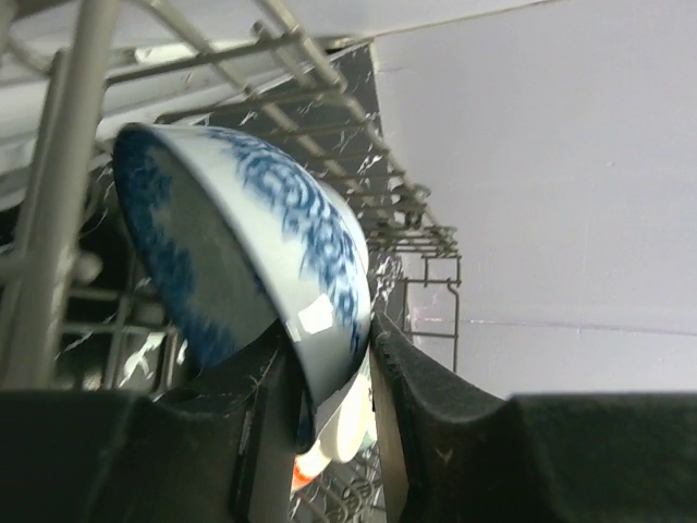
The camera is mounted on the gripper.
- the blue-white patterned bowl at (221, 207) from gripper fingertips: 6.4 cm
